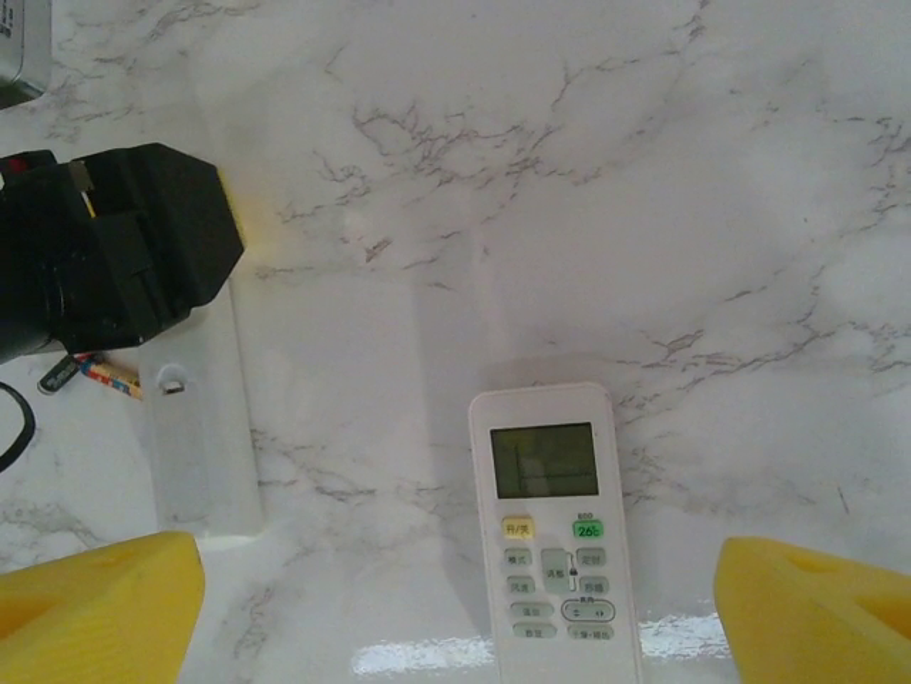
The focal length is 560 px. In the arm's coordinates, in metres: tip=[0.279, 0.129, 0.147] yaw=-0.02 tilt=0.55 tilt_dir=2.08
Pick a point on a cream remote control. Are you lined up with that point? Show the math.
Cream remote control: pixel (543, 441)
Going straight down, the gripper lands at: (556, 455)
Gap right in the image ≈ -0.005 m
Gap up in the image ≈ 0.005 m
Image right, in the arm's axes = (cos(yaw), sin(yaw)) = (cos(-0.02), sin(-0.02)) = (1.000, -0.020)
Image up, in the arm's axes = (-sin(yaw), cos(yaw)) = (0.020, 1.000)
Move = gap right × image right + gap up × image up = -0.005 × (1.000, -0.020) + 0.005 × (0.020, 1.000) = (-0.005, 0.005) m
Target = tip + move = (0.279, 0.129) + (-0.005, 0.005) = (0.274, 0.134) m
Distance to move = √((-0.005)² + 0.005²) = 0.007 m
Lined up (within 0.02 m)? 0.007 < 0.02, so yes
